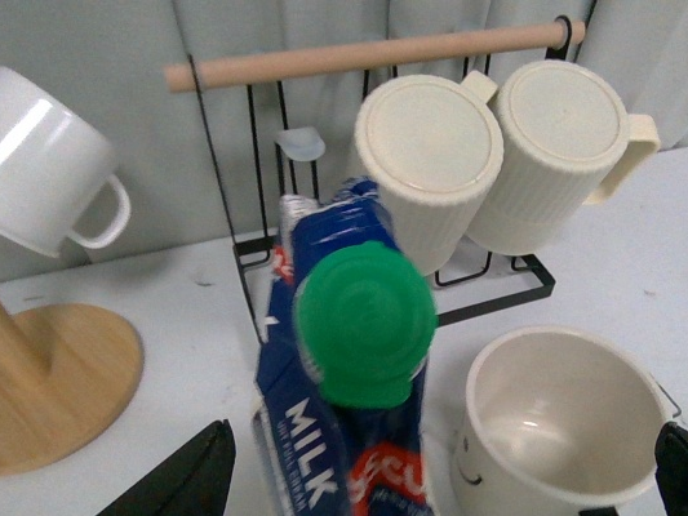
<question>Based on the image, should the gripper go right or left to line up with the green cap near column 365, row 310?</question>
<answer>Left</answer>
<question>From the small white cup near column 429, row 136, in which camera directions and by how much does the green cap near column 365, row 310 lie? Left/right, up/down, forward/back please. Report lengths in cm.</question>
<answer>Left 2.5 cm, then down 8.7 cm, then back 14.7 cm</answer>
